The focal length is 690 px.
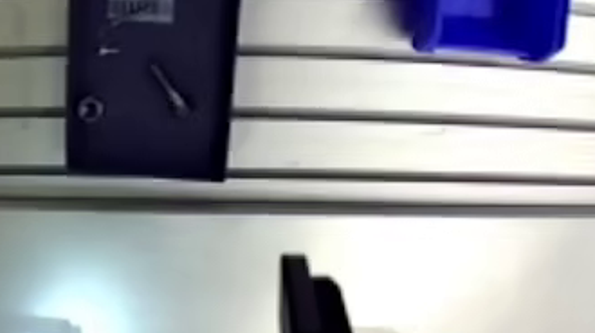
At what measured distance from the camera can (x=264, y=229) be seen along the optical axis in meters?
0.559

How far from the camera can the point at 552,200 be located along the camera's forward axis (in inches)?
23.22

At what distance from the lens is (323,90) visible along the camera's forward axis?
1.777 feet

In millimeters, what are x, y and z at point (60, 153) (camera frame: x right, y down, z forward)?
(-192, -11, 539)

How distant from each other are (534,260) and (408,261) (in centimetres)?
12.0

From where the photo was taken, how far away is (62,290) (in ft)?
1.848

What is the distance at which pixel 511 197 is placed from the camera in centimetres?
58.5

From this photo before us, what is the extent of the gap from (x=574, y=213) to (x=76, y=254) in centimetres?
43.5

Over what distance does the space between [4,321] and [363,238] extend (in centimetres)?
32.5

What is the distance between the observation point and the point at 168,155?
540 mm

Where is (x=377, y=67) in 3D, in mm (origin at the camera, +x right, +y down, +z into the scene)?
(63, -78, 539)

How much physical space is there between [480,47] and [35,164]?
365mm

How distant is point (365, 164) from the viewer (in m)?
0.562

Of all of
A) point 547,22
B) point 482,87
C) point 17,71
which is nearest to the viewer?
point 547,22

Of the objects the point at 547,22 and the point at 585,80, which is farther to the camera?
the point at 585,80

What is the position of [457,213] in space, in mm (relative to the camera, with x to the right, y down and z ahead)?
(135, 39, 575)

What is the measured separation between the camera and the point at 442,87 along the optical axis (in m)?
0.548

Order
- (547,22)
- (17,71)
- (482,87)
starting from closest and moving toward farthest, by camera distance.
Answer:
(547,22) < (17,71) < (482,87)

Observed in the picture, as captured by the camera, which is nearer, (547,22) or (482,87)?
(547,22)

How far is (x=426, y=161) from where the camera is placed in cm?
56.6

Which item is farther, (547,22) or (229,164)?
(229,164)

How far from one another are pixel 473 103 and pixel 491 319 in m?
0.200

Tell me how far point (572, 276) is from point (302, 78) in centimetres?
31.0
